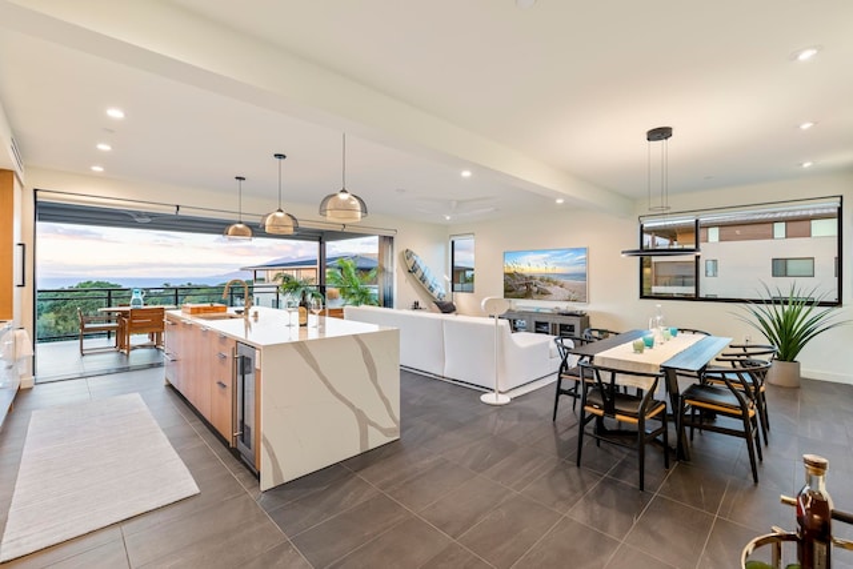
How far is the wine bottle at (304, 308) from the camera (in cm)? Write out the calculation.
Edges: (303, 290), (303, 326)
Actual size ≈ 32.3 cm
Size in pixels = 326 − 290 = 36 px
Focal length ≈ 370 px
Distance from the camera = focal length × actual size ÷ size in pixels = 370 × 32.3 ÷ 36 = 332.0 cm
